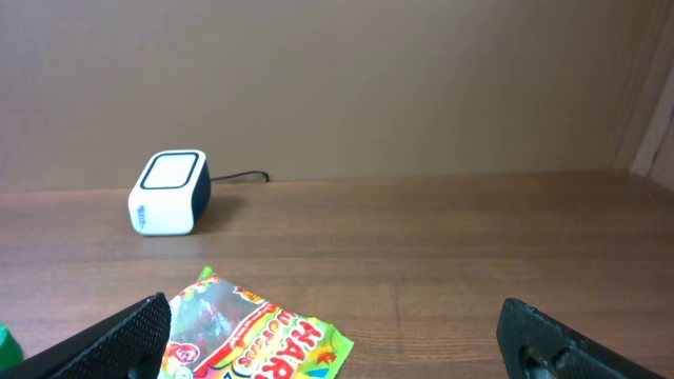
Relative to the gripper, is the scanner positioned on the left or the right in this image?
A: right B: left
B
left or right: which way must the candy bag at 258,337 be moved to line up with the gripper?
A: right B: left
A
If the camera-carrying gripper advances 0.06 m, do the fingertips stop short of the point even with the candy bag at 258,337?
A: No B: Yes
B
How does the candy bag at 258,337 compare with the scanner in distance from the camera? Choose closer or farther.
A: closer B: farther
A
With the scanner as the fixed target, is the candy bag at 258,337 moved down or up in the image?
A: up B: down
A
